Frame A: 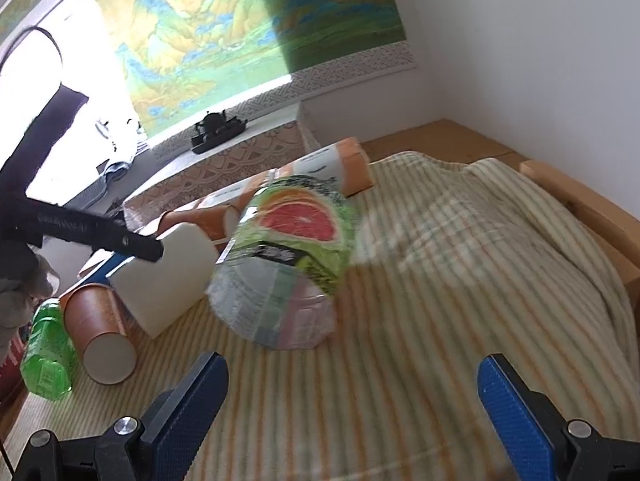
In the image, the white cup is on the left.
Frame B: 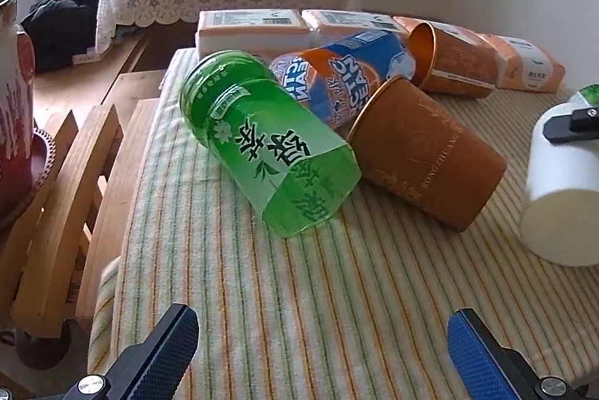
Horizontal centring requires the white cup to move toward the left.
